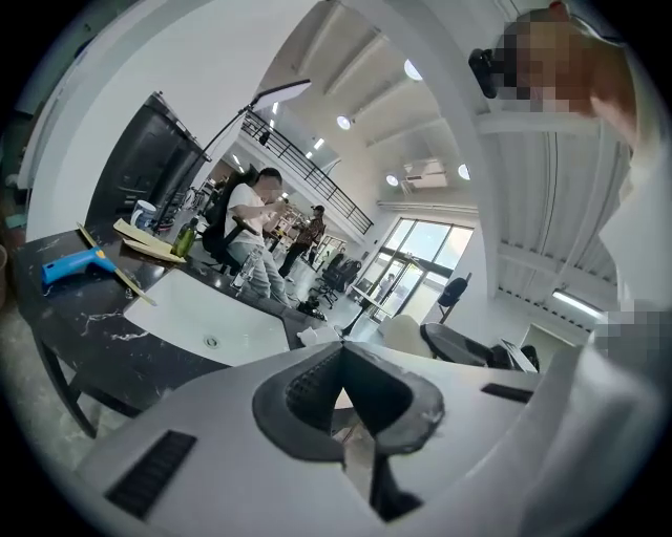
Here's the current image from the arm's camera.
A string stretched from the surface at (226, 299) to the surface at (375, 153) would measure 23.7 feet.
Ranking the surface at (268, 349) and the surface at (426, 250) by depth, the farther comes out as the surface at (426, 250).
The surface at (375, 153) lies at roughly 18.4 feet from the camera.
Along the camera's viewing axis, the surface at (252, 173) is 3.9 feet out.
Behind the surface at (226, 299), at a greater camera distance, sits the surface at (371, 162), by 17.9 feet.
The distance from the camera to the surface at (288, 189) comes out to 17.9 feet.
